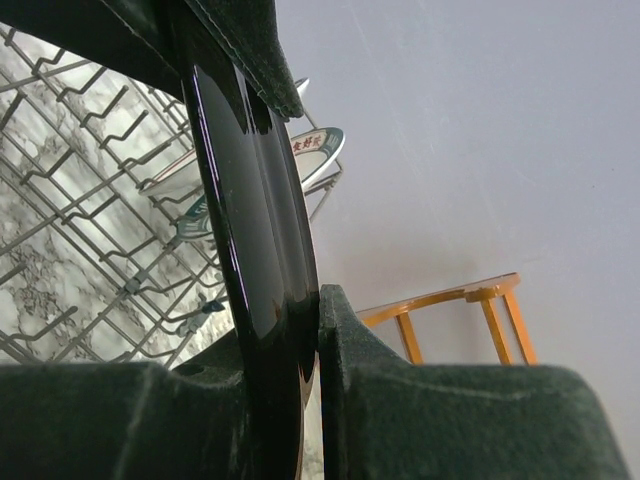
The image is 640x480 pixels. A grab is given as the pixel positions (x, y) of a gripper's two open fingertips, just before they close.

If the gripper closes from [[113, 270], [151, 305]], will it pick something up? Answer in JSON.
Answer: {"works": true}

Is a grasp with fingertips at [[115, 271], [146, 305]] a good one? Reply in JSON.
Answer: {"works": true}

